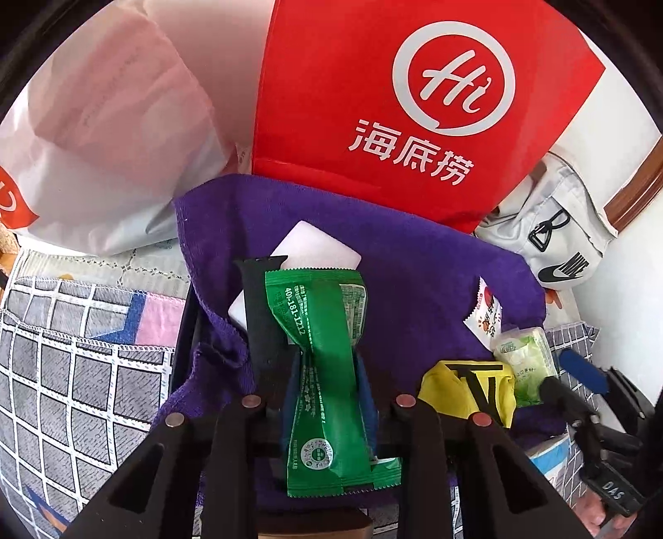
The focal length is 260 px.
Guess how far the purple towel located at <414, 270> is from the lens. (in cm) 21.6 cm.
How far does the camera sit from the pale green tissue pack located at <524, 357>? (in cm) 17.1 cm.
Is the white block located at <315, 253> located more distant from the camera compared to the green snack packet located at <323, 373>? Yes.
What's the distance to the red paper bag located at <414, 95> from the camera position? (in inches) 4.5 in.
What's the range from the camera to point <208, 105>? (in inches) 4.9 in.
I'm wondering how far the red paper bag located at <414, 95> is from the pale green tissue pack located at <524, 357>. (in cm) 22.3 cm.
